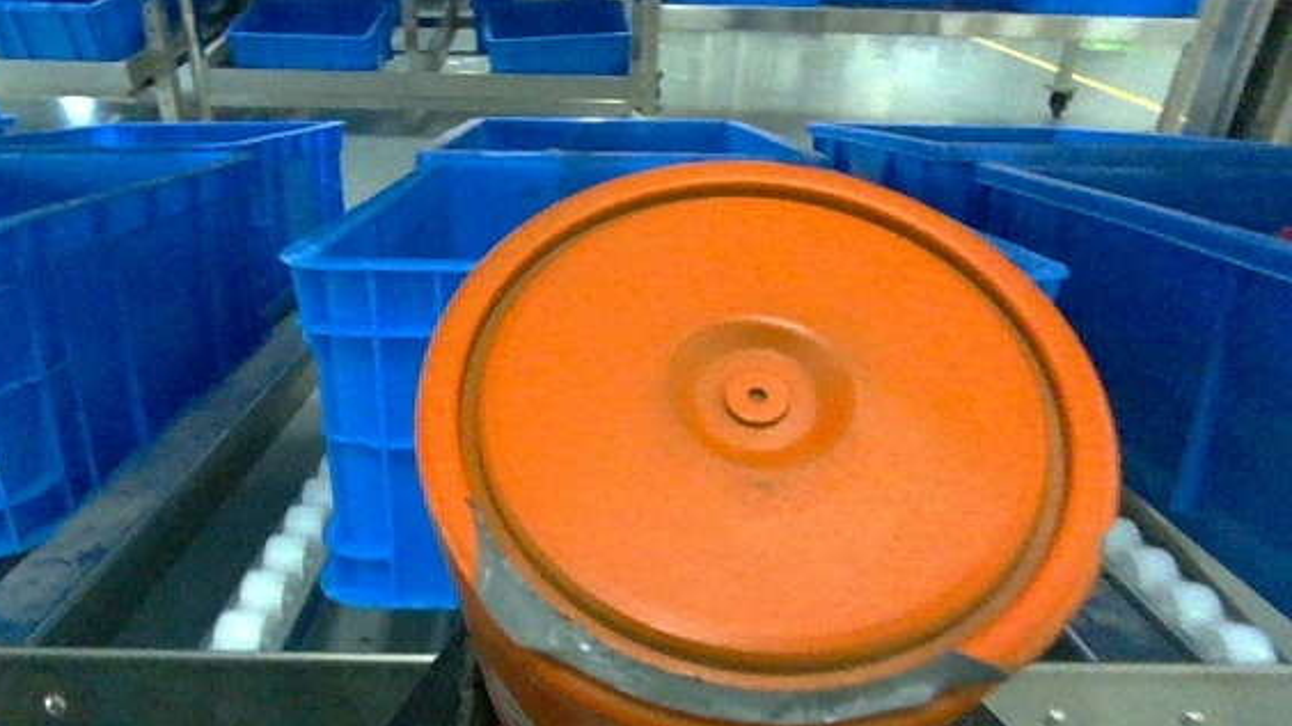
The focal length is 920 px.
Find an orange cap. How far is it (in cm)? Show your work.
Pixel: (754, 411)
Opposite edges: (420, 424), (1109, 424)
Size in pixels = 1109 - 420 = 689 px
Real size ≈ 4.8 cm
Distance = focal length × real size / size in pixels = 920 × 4.8 / 689 = 6.4 cm
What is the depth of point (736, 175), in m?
0.070
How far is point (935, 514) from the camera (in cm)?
6.3
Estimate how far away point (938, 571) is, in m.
0.061
